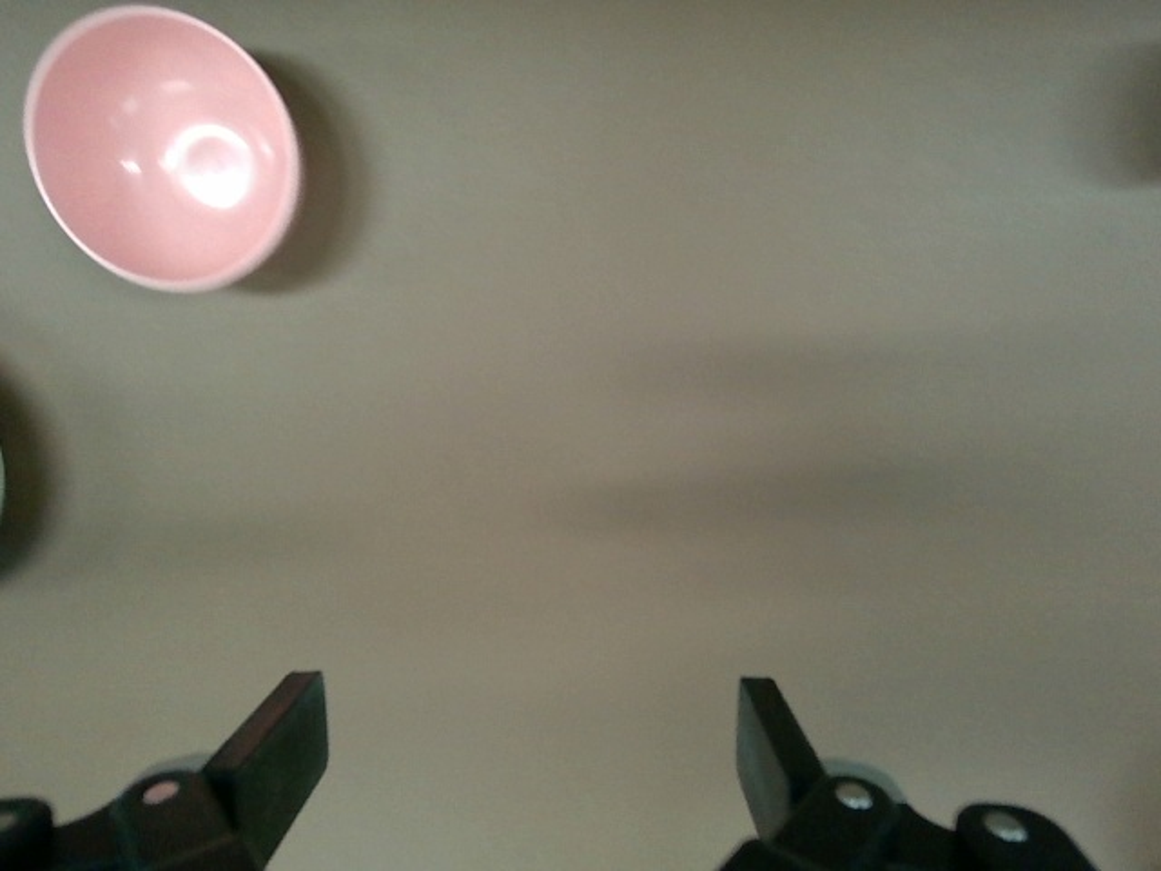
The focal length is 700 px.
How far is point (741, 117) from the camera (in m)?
0.417
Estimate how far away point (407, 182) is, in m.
0.421
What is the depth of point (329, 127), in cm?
41.3
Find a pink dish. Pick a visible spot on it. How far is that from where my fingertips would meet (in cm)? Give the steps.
Where the fingertips would meet: at (538, 694), depth: about 16.4 cm
Pink dish: at (158, 131), depth: about 39.6 cm
Forward = object depth - fingertip depth = 39.6 - 16.4 = 23.2 cm
Right of the fingertips: about -23.2 cm
Down from the fingertips: about -23.5 cm
Total distance = sqrt(forward^2 + right^2 + down^2) = sqrt(23.2^2 + (-23.2)^2 + (-23.5)^2) = 40.4 cm
